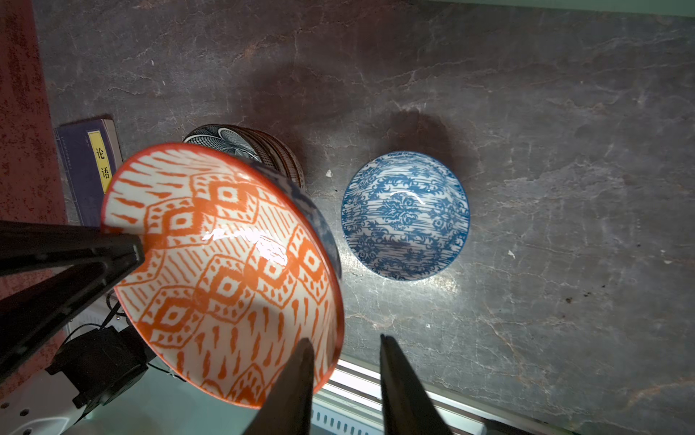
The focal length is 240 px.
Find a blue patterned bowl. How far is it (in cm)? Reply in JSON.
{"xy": [406, 213], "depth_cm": 27.7}
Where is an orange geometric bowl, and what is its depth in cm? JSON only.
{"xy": [232, 289], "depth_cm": 15.0}
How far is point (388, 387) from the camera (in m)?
0.080
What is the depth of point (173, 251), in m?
0.135
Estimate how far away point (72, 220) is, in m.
0.447
